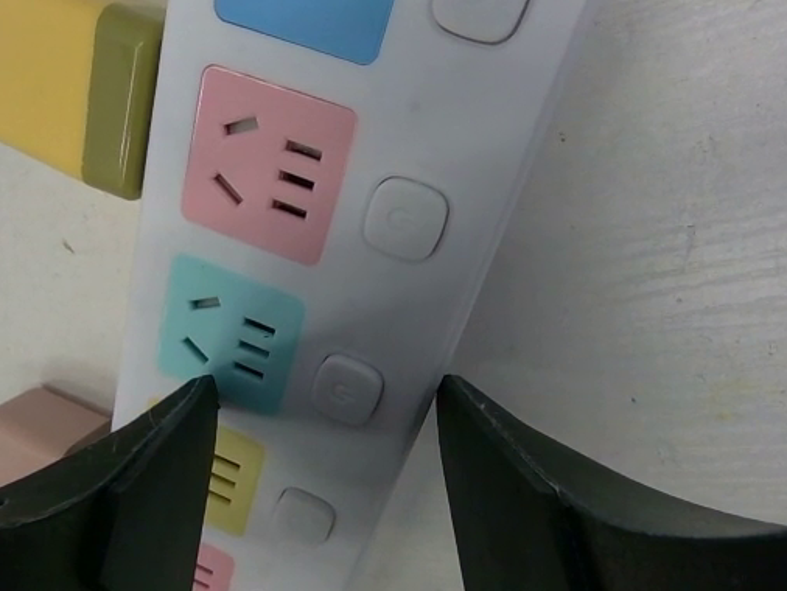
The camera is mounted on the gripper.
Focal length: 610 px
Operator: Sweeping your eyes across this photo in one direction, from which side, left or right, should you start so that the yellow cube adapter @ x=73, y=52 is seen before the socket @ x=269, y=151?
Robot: left
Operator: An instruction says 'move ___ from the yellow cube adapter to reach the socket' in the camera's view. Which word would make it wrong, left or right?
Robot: left
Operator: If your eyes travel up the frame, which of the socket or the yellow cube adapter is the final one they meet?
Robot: the yellow cube adapter
